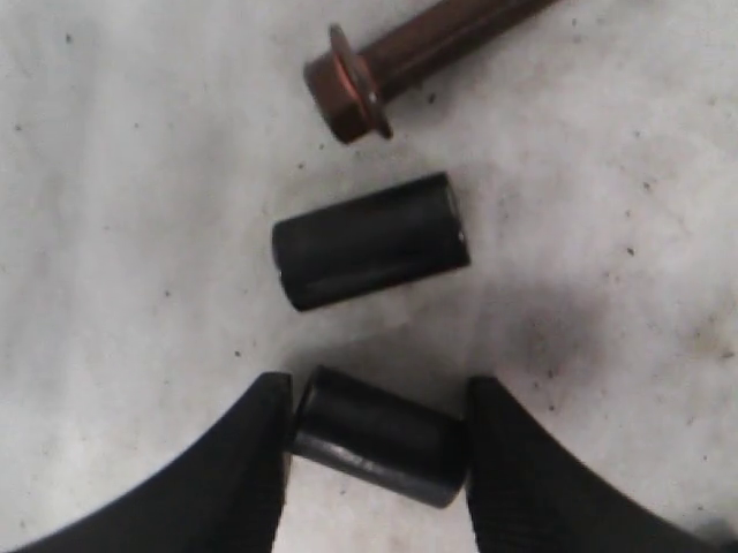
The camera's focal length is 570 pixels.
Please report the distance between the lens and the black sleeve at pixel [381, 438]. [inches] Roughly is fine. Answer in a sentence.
The black sleeve at pixel [381, 438] appears at a camera distance of 4 inches.

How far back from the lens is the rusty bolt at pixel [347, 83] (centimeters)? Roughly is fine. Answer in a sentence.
In camera coordinates, the rusty bolt at pixel [347, 83] has a depth of 9 centimeters.

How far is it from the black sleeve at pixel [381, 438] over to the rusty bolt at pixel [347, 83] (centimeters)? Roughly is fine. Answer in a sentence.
Measured in 3D, the distance from the black sleeve at pixel [381, 438] to the rusty bolt at pixel [347, 83] is 6 centimeters.

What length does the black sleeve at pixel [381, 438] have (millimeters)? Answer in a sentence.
Taking its longest dimension, the black sleeve at pixel [381, 438] measures about 34 millimeters.

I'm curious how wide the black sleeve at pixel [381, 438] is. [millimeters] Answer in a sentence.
From the image, the width of the black sleeve at pixel [381, 438] is estimated at 16 millimeters.

